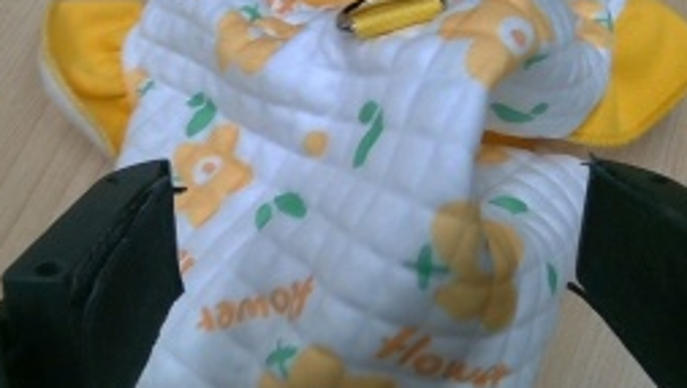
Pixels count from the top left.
### Is it the case that the point at (x=229, y=88) is closer to the camera than the point at (x=297, y=212)?
no

### Give the depth of the garment at (x=354, y=231) relative to the camera. (Unit: inches) No need to be exact. Answer in a sentence.
The distance between the lens and the garment at (x=354, y=231) is 5 inches.

### Compared to the point at (x=460, y=259), how much farther from the lens is the point at (x=99, y=123) (inches)? No need to be exact. Answer in a sentence.
The distance from the camera to the point at (x=99, y=123) minus the distance to the point at (x=460, y=259) comes out to 3 inches.

### Depth of the point at (x=520, y=367) from the viewer (inches)? No need to be exact. Answer in a sentence.
The estimated depth of the point at (x=520, y=367) from the camera is 5 inches.

### What's the camera depth reading for the point at (x=397, y=278) (inches)? No need to be exact. Answer in a sentence.
The camera is separated from the point at (x=397, y=278) by 4 inches.

### Is the point at (x=359, y=375) less than 9 inches away from where the picture was taken?
yes

### need distance the point at (x=229, y=88) to the point at (x=359, y=375)
(Unit: inches) No need to be exact. Answer in a sentence.
Measured point to point, the point at (x=229, y=88) and the point at (x=359, y=375) are 3 inches apart.

